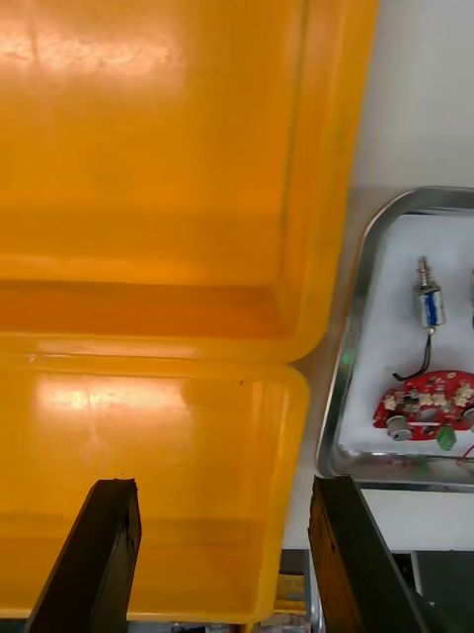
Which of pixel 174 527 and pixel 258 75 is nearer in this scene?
pixel 258 75

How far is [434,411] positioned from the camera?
1.059 ft

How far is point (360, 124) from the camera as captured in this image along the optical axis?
0.237 meters

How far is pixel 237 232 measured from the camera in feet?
0.873

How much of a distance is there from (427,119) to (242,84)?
0.378 feet

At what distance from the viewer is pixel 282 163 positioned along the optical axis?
0.246 m

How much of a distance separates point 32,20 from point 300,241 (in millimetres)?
193

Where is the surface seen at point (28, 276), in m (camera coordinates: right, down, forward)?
(-0.145, -0.022, 0.280)

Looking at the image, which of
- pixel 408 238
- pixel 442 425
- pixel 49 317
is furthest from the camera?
pixel 442 425

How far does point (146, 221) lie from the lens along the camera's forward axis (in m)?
0.263

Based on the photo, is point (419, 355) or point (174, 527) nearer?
point (419, 355)

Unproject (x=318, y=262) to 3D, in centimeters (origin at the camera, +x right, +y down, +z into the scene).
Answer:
(4.8, -2.4, 20.6)

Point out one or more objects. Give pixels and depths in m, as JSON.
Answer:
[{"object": "board", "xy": [425, 402], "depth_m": 0.307}]

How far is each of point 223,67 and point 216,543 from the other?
1.438 feet

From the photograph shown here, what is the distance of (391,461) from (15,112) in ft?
1.304

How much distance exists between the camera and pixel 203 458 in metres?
0.360

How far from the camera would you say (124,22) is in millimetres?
213

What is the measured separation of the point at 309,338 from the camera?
0.744ft
